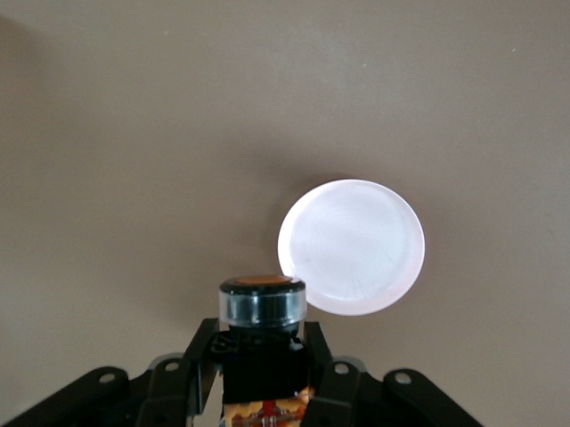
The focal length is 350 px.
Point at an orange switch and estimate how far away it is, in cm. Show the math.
Pixel: (263, 313)
Edge pixels: (219, 303), (306, 303)
Apparent size = 306 - 219 = 87 px
Physical size: about 3.6 cm
Distance = focal length * physical size / apparent size = 350 * 3.6 / 87 = 14.5 cm
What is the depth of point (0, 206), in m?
0.502
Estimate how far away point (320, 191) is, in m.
0.428
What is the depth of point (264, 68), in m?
0.408
